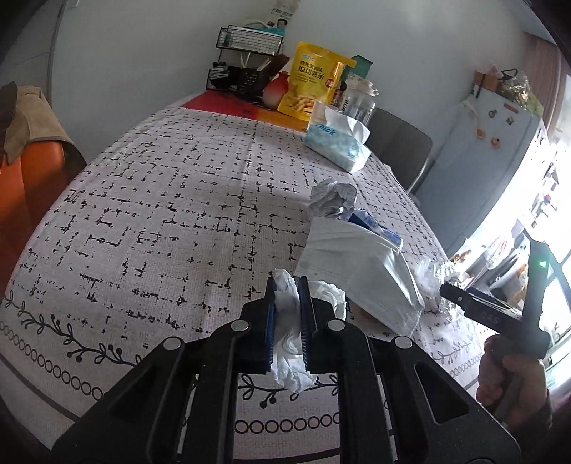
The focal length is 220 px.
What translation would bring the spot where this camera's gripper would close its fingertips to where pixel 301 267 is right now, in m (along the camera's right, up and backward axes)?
(0.017, -0.005, -0.090)

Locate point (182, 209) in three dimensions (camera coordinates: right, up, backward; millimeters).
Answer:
(-118, 22, -233)

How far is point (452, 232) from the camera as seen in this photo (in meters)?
1.00

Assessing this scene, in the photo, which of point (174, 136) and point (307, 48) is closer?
point (174, 136)

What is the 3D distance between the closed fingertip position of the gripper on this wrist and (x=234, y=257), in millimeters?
95

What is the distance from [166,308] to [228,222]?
0.394ft

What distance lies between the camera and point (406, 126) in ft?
2.83

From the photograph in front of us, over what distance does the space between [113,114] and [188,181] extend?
1.09 metres

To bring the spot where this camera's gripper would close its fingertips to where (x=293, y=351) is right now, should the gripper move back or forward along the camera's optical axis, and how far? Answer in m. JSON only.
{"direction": "back", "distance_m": 0.021}

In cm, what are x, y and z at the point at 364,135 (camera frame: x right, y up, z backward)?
(18.1, 21.3, -44.6)

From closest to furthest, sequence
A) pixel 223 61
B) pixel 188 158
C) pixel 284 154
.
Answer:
pixel 188 158, pixel 284 154, pixel 223 61

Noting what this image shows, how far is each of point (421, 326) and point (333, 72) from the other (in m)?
0.76

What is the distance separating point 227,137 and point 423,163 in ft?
2.55

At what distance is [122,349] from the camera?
0.365 ft

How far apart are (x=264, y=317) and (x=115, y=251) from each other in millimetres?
176

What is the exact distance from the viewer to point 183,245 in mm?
200

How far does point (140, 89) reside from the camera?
742 mm

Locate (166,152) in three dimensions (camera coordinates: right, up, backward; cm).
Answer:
(-19.3, 12.4, -30.7)

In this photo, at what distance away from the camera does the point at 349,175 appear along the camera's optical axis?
45.5cm

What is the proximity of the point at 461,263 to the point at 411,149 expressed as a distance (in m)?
0.86

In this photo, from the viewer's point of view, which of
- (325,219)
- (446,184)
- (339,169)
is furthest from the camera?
(446,184)

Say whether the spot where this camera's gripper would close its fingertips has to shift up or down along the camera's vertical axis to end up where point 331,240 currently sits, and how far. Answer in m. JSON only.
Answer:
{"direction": "up", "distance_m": 0.023}

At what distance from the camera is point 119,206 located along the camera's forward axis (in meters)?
0.20

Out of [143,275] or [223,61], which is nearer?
[143,275]

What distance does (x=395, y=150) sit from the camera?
87.9cm

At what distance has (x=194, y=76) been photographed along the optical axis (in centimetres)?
76.7

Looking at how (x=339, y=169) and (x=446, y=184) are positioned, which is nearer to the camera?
(x=339, y=169)
